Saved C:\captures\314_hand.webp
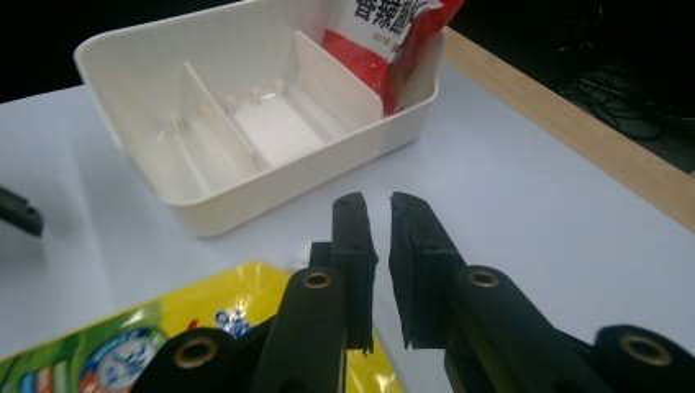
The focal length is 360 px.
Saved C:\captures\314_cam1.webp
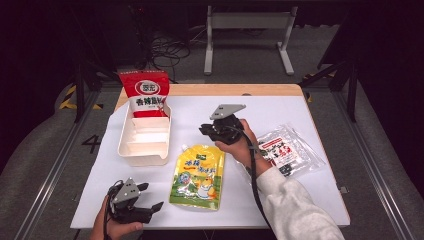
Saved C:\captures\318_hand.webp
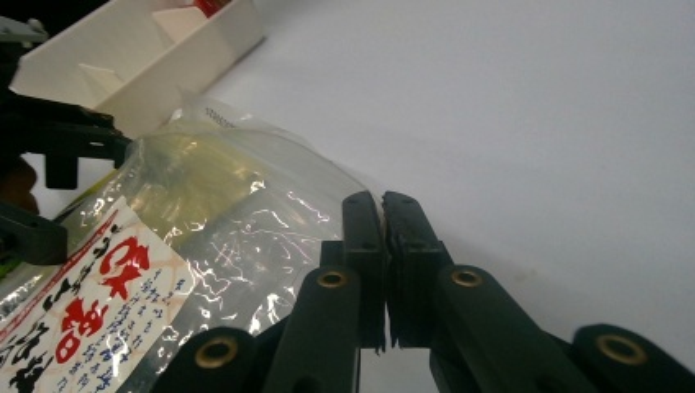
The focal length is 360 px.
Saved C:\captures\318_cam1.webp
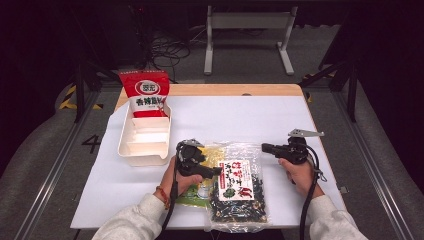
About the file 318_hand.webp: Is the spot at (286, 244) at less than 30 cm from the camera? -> Yes.
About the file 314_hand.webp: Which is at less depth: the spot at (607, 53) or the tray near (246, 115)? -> The tray near (246, 115).
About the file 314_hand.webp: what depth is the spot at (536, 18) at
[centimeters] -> Approximately 131.2 cm.
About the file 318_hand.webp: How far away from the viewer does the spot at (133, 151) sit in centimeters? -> Approximately 23.9 cm.
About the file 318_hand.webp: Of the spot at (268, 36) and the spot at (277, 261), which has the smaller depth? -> The spot at (277, 261).
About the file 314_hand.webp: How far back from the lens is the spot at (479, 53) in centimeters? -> Approximately 46.1 cm.
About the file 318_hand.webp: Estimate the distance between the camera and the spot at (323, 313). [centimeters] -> Approximately 6.2 cm.
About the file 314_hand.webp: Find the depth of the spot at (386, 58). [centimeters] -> Approximately 27.2 cm.
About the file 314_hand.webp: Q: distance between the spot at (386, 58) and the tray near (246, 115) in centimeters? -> Approximately 13.8 cm.
